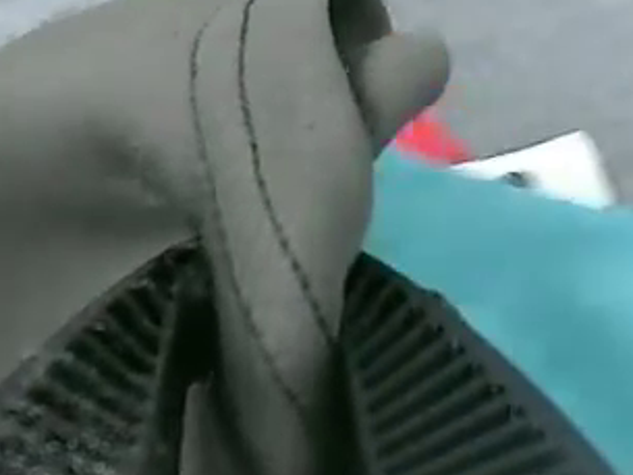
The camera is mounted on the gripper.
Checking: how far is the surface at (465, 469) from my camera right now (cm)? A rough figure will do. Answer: Its depth is about 9 cm.
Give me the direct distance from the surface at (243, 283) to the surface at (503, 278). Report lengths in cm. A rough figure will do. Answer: I'd say 16 cm.
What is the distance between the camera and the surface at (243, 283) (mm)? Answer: Roughly 118 mm.
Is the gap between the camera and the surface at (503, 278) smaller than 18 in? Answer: yes
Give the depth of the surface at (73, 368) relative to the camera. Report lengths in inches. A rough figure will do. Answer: Somewhere near 4 in.
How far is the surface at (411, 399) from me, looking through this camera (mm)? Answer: Maybe 102 mm.
